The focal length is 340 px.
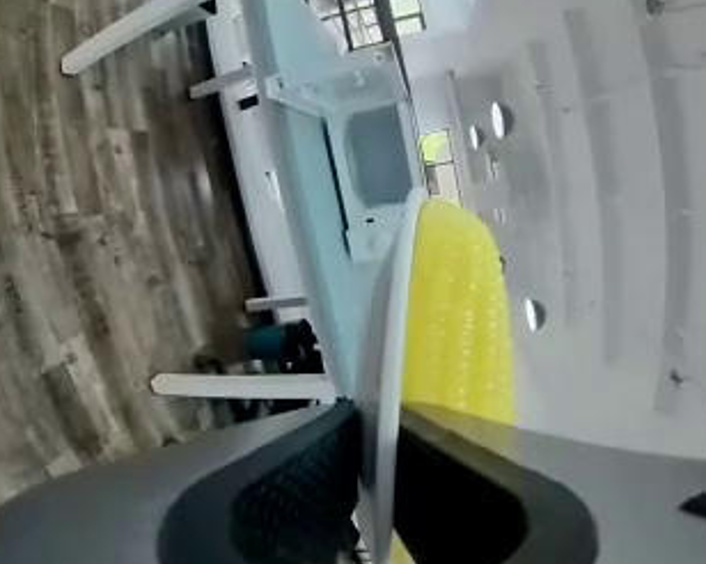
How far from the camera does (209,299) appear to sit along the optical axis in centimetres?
150.9

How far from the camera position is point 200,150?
1.521 m

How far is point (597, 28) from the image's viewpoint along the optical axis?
3.125m

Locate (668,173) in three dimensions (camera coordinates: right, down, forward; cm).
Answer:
(338.2, -108.7, 278.2)

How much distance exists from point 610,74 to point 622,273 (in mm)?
2707

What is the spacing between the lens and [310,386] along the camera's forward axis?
96.5 centimetres

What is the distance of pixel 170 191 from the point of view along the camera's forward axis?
1.321m

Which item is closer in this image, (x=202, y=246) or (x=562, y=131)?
(x=202, y=246)

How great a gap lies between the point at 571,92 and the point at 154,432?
6064 millimetres

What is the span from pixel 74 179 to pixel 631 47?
16.359 feet

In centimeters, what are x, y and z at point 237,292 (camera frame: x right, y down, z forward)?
(-58.6, 5.8, 172.3)

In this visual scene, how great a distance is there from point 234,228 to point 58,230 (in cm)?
94.6

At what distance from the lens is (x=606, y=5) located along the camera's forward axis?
2.776m

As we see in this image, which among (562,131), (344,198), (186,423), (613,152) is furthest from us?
(562,131)

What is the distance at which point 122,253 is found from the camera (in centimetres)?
108.1

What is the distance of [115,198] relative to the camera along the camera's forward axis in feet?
3.465

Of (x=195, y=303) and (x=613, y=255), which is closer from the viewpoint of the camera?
(x=195, y=303)

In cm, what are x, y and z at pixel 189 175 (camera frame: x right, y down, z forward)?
(-74.1, -46.6, 143.3)

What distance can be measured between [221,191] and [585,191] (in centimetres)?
526.0

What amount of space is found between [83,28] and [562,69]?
230.97 inches

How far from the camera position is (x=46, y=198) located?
0.806 meters

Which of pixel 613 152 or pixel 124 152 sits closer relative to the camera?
pixel 124 152

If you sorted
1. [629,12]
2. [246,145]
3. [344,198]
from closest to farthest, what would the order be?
[344,198] → [246,145] → [629,12]
